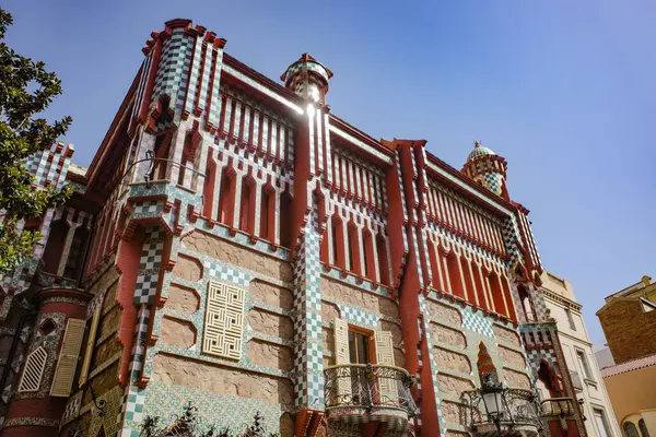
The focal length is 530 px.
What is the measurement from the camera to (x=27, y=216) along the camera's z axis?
9234 mm

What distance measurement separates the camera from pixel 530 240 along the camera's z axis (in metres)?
20.7

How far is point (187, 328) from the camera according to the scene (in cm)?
1038

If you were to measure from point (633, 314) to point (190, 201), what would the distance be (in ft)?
93.9

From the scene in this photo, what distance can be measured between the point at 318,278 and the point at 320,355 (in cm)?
188

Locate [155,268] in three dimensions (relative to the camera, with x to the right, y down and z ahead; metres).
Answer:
(-3.39, 0.98, 10.48)

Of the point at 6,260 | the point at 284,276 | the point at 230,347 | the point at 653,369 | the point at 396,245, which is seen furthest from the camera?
the point at 653,369

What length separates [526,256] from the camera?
65.9ft

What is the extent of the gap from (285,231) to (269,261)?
135cm

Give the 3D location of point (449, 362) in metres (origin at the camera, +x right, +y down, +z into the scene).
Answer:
(3.35, 3.95, 14.62)

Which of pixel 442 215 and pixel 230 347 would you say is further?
pixel 442 215

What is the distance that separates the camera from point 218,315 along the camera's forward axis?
10.8 metres

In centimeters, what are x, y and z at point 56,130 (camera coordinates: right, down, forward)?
(-518, -168, 1015)

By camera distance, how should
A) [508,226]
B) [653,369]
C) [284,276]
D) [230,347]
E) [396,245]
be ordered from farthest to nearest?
[653,369]
[508,226]
[396,245]
[284,276]
[230,347]

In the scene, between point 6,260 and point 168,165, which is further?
point 168,165

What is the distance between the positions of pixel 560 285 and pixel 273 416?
761 inches

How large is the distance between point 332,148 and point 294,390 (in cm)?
734

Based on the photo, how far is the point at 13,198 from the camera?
8.86m

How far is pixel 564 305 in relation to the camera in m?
24.7

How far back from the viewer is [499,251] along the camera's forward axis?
19.3 meters

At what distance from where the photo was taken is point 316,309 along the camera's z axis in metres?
12.1

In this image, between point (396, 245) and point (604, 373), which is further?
point (604, 373)

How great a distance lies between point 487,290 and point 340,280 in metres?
6.69
